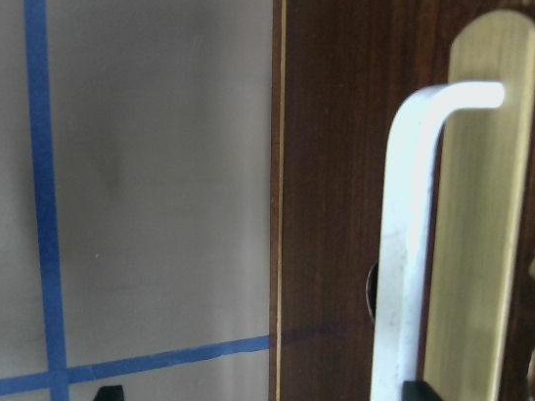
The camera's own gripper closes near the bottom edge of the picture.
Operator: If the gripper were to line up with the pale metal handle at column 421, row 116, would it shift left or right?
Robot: right
